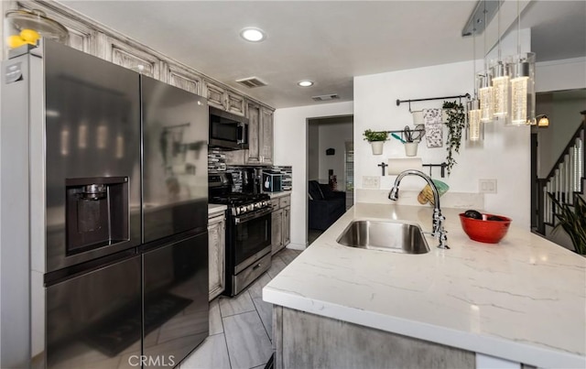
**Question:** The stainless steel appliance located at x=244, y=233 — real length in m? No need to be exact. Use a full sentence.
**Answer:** From one end to the other, the stainless steel appliance located at x=244, y=233 is roughly 1.2 m.

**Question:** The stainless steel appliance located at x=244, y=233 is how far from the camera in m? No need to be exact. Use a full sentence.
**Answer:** Relative to the camera, the stainless steel appliance located at x=244, y=233 sits at a depth of 3.1 m.

